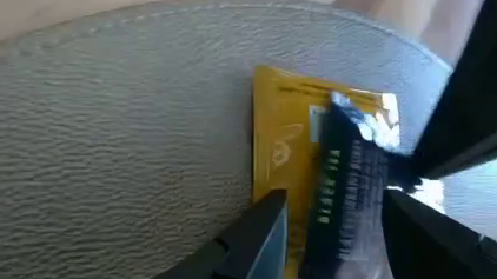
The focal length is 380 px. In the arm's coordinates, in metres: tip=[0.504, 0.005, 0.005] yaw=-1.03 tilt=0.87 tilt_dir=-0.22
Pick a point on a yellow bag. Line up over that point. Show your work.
Yellow bag: pixel (286, 132)
Spot straight below the gripper: (340, 204)
Offset right in the image ≈ -0.018 m
Offset up in the image ≈ 0.018 m
Image right, in the arm's axes = (cos(yaw), sin(yaw)) = (cos(-1.03), sin(-1.03)) = (0.515, -0.857)
Image up, in the arm's axes = (-sin(yaw), cos(yaw)) = (0.857, 0.515)
Move = offset right · image right + offset up · image up = -0.018 · (0.515, -0.857) + 0.018 · (0.857, 0.515) = (0.006, 0.025) m
Goal = tip + move = (0.504, 0.005) + (0.006, 0.025) = (0.510, 0.030) m
Length of the move = √(0.006² + 0.025²) = 0.026 m
Already lined up (within 0.02 m)? 0.026 ≥ 0.02, so no
